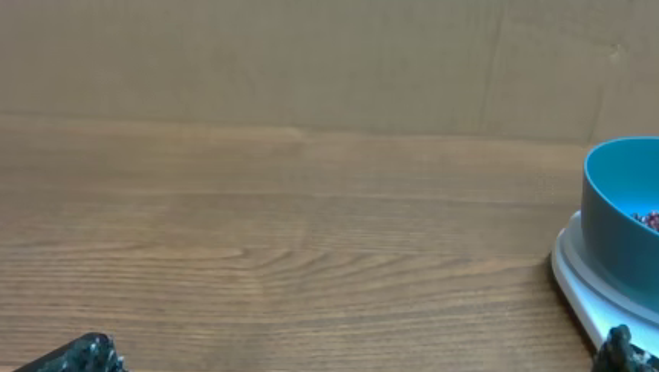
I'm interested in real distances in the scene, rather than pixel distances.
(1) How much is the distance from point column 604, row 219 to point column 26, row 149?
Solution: about 55.1 centimeters
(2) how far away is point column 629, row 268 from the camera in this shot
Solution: about 28.1 centimeters
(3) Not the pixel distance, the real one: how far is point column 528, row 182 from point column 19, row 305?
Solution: about 45.7 centimeters
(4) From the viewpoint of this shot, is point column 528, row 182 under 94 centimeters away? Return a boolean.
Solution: true
